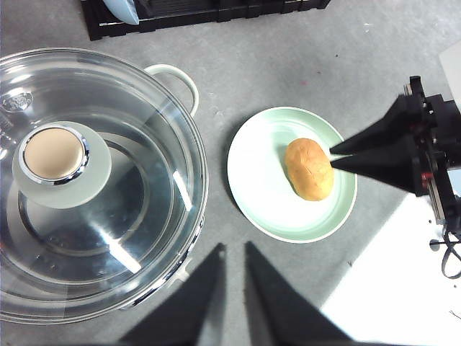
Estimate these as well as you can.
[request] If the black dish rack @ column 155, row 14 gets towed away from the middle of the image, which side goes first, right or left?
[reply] Left
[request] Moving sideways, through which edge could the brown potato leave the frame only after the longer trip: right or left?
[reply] Left
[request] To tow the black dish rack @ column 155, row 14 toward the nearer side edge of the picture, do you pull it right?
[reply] No
